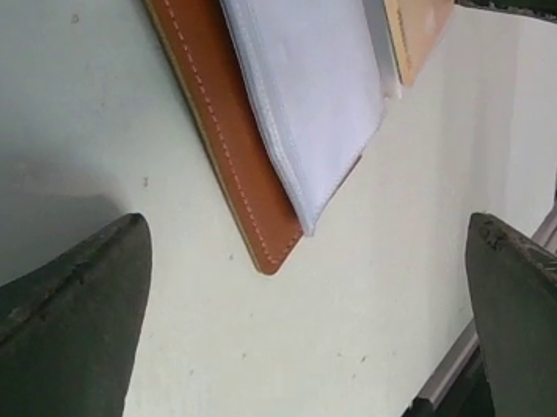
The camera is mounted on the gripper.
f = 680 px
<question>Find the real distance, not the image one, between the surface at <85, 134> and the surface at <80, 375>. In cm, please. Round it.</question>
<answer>Approximately 5 cm.</answer>
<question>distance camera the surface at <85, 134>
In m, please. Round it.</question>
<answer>It's about 0.14 m away.</answer>
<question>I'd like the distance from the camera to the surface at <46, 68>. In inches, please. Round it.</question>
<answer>5 in.</answer>
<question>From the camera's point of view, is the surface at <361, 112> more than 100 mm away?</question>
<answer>Yes</answer>
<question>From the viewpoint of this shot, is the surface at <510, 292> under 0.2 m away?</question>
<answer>Yes</answer>
